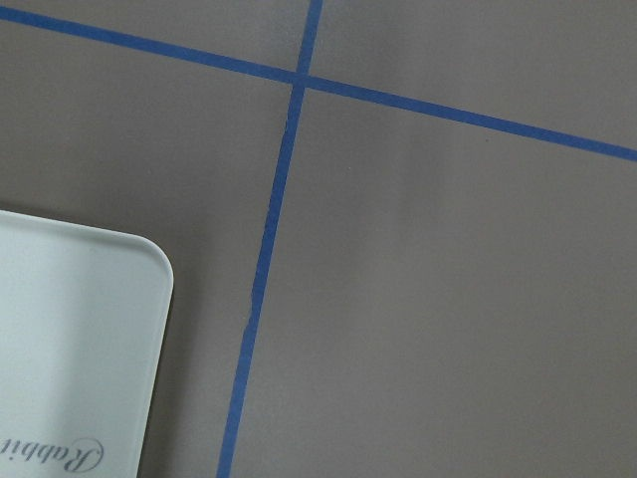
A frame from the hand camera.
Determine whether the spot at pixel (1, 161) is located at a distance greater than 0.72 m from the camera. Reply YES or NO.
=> NO
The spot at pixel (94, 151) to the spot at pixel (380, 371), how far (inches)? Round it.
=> Estimated: 11 in.
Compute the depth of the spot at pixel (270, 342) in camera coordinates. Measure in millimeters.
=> About 367 mm from the camera.
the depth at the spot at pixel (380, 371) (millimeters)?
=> Close to 376 mm.
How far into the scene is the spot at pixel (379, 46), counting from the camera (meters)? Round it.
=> Approximately 0.38 m.
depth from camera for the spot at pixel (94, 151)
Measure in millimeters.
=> Looks like 357 mm.
